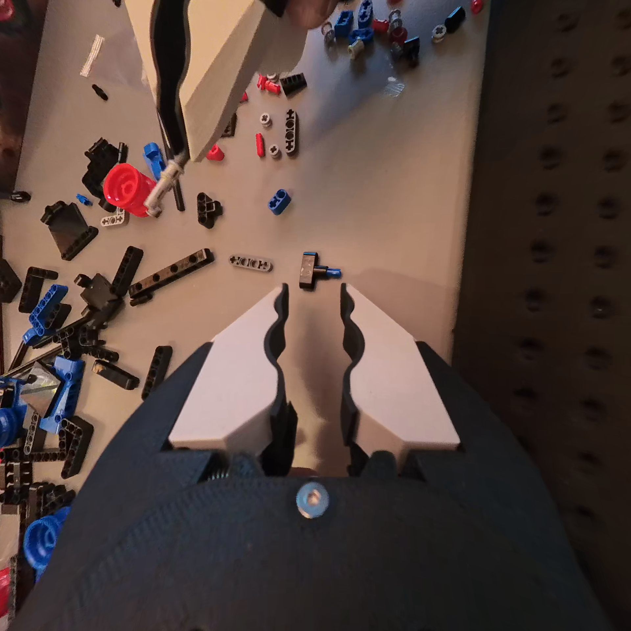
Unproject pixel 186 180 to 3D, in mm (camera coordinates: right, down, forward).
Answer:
(-96, -101, 198)

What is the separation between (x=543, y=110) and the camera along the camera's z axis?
0.123 m

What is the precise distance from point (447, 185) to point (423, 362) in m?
0.118

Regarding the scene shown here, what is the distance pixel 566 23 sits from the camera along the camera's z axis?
0.124 metres

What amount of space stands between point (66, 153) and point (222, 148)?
0.158 meters

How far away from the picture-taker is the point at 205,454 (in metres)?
0.060

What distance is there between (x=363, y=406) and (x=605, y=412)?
0.114 m

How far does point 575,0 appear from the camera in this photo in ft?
0.405

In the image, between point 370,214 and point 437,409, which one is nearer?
point 437,409

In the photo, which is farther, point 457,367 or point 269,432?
point 457,367

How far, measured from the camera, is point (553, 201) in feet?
0.392

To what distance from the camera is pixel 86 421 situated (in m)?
0.201

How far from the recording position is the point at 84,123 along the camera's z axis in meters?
0.229

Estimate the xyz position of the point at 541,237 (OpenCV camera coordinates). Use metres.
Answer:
(0.102, -0.035, 0.120)

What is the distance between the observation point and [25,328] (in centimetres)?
22.8

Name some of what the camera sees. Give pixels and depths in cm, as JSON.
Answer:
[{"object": "grey flat beam", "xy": [251, 263], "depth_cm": 17.4}, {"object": "dark perforated board", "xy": [563, 239], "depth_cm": 11.7}, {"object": "blue pin", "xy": [335, 273], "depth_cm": 15.7}]

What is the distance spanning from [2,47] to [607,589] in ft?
1.721

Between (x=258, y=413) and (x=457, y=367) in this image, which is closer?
(x=258, y=413)
